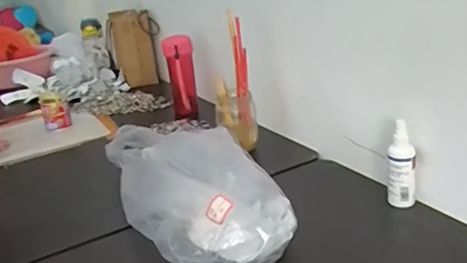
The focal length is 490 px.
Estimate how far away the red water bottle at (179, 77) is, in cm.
119.1
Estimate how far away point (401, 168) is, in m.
0.70
